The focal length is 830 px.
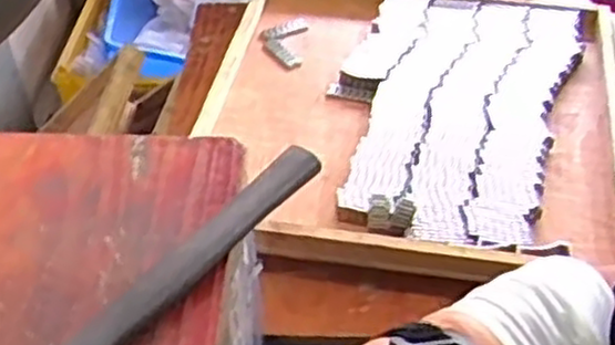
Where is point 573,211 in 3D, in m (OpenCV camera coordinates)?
(0.238, 0.035, 0.748)

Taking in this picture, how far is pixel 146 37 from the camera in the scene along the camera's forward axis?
140.3 centimetres

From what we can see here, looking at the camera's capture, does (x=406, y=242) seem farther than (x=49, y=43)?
No

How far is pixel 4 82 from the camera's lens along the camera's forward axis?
124.0cm

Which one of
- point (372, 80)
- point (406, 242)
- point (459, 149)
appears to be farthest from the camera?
point (372, 80)

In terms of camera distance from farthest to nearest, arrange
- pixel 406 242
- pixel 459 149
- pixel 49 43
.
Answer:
1. pixel 49 43
2. pixel 459 149
3. pixel 406 242

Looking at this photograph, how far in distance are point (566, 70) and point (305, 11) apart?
30.2cm

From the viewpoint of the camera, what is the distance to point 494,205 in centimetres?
72.9

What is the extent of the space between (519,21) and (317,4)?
23.1 cm

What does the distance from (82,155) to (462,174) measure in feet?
1.20

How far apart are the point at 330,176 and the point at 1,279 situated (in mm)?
379

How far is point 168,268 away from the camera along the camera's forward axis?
443 mm

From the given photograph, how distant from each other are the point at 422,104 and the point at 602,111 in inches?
7.14

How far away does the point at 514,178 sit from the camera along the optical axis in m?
0.75

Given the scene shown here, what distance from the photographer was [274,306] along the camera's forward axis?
71.7cm

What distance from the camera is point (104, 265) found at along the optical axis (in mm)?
468

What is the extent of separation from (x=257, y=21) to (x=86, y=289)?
53.2 centimetres

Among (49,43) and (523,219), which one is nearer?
(523,219)

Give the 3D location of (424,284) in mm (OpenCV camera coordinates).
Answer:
(102, 97, 724)

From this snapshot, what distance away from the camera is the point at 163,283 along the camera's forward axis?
43.5 cm

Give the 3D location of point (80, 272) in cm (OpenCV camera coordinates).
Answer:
(-12.8, 5.6, 46.8)

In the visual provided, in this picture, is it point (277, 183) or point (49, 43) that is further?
point (49, 43)

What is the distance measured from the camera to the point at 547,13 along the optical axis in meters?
0.94
